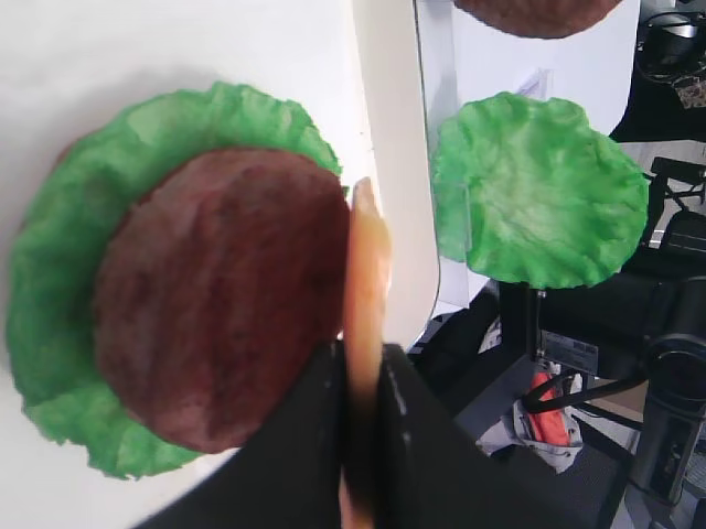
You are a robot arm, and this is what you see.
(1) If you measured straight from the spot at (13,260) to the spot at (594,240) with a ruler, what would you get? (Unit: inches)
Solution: 10.1 in
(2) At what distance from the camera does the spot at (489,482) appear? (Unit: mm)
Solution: 68 mm
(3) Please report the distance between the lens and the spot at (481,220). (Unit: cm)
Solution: 31.1 cm
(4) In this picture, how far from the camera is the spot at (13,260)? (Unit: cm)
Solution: 12.4 cm
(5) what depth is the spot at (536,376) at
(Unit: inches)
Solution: 20.5 in
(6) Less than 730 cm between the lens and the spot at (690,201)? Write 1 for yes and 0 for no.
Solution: 1
